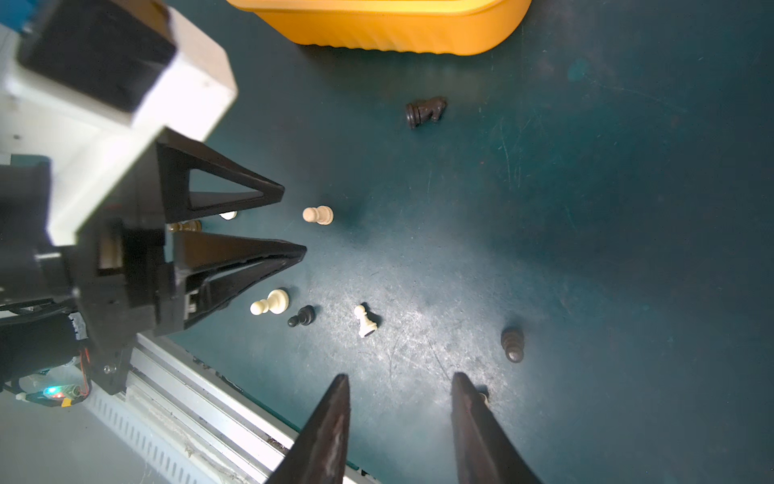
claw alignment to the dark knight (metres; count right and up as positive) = [+0.02, +0.08]
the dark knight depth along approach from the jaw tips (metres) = 0.17
